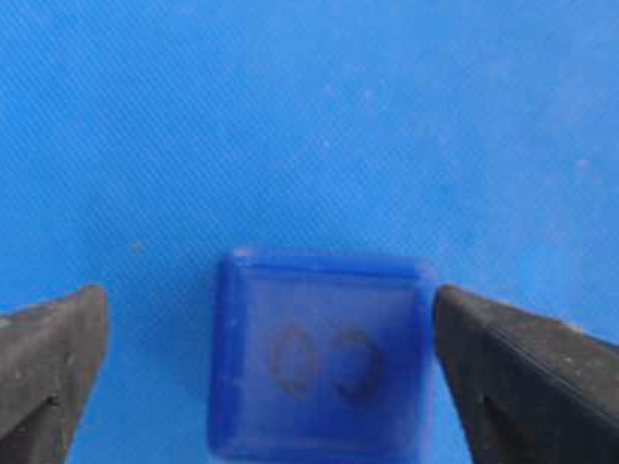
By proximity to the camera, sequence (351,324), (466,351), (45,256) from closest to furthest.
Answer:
(466,351) < (351,324) < (45,256)

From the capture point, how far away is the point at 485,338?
0.136 meters

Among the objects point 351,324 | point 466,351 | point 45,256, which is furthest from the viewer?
point 45,256

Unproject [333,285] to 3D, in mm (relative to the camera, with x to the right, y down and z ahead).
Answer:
(4, 10, 174)

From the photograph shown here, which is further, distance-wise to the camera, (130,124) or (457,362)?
(130,124)

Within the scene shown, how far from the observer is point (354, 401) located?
6.81 inches

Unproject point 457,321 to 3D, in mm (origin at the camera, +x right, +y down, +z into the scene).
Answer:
(23, 14, 150)

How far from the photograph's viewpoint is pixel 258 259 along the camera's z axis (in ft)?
0.576

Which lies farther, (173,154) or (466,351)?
(173,154)

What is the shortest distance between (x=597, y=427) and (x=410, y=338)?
76 millimetres

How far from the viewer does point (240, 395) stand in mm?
172

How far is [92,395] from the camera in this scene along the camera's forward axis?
0.675 ft

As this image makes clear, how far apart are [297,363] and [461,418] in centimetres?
3.5

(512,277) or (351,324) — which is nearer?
(351,324)

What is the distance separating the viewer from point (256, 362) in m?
0.173

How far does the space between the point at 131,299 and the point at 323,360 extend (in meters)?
0.053

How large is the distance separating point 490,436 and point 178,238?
91 mm

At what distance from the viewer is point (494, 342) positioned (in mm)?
132

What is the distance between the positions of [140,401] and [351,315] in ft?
0.191

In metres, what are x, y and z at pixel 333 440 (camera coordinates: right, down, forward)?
(0.004, 0.038, 0.172)

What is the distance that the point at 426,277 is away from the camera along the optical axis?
177mm

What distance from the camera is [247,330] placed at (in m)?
0.173

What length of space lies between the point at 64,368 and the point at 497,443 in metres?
0.065
